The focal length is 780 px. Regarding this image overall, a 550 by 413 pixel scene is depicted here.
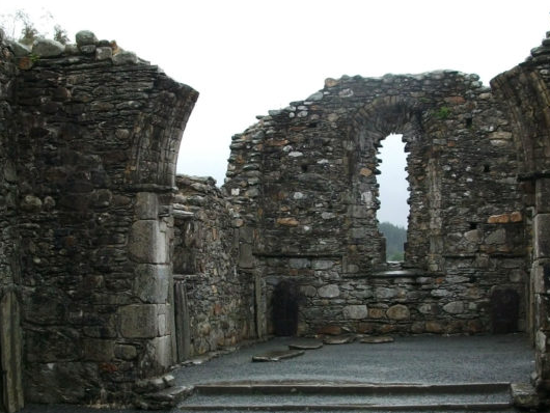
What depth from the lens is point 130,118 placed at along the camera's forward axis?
876 cm

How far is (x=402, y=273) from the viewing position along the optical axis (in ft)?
53.4

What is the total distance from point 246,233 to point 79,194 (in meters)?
7.23

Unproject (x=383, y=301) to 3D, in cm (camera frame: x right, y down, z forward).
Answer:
(228, 200, 1638)

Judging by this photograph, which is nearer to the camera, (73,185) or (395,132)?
(73,185)

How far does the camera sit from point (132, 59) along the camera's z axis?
8.89 metres

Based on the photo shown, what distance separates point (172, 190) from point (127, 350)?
1.87m

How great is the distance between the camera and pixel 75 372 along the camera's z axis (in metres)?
8.67

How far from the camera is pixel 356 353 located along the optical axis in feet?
43.2

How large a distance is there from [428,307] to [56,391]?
9.40 metres

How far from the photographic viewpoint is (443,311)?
16.1 metres

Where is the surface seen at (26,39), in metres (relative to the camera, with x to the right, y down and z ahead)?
(-3.12, -2.07, 10.05)

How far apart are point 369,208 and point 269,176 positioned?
233 centimetres

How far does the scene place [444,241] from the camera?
1631cm

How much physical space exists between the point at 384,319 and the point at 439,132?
13.5ft

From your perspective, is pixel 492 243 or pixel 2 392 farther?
pixel 492 243

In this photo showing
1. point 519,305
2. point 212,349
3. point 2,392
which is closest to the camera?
point 2,392

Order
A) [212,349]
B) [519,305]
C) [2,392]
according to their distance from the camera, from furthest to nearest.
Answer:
[519,305] > [212,349] > [2,392]

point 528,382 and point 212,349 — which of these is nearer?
point 528,382

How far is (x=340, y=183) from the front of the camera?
1690cm

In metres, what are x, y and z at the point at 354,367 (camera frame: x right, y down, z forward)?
(1.14, 2.32, 11.10)

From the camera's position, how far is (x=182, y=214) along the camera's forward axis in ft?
40.2

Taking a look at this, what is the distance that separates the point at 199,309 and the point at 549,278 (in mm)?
6453
